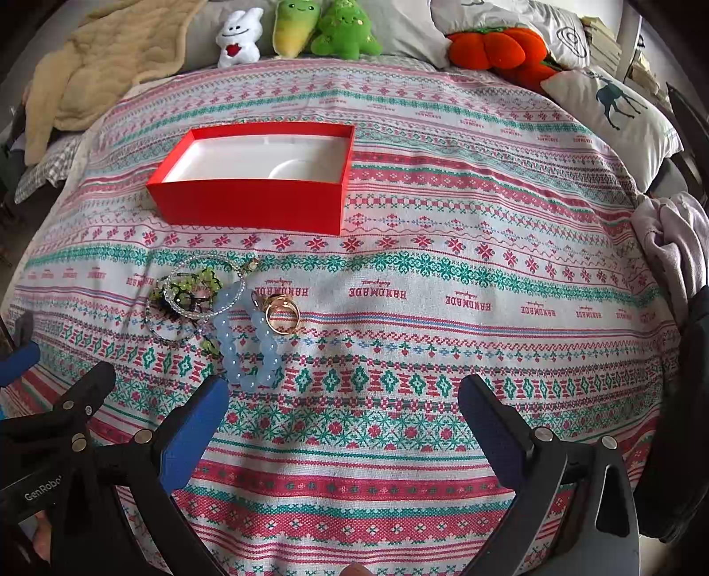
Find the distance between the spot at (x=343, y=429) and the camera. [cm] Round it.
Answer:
14 cm.
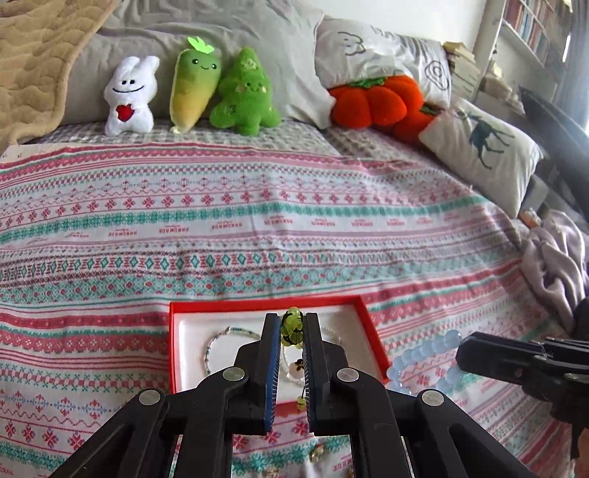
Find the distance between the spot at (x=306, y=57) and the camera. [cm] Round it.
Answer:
62 cm.
